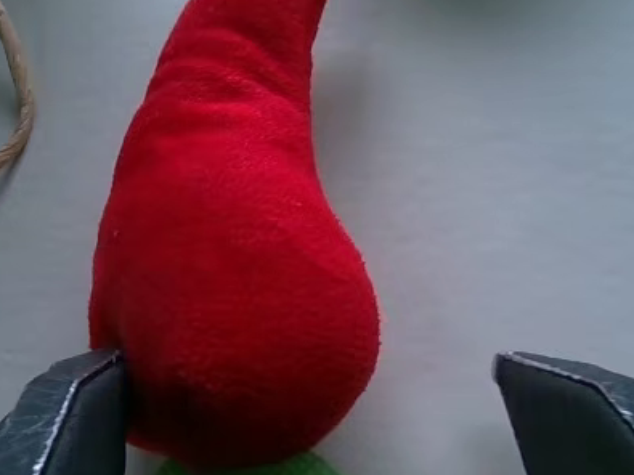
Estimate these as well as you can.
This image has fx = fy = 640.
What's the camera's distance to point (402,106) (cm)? 16 cm
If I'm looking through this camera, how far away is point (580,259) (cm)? 14 cm
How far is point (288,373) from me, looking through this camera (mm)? 84 mm
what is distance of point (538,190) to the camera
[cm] 14 cm
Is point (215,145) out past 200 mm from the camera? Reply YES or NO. NO
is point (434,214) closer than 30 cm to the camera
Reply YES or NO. YES
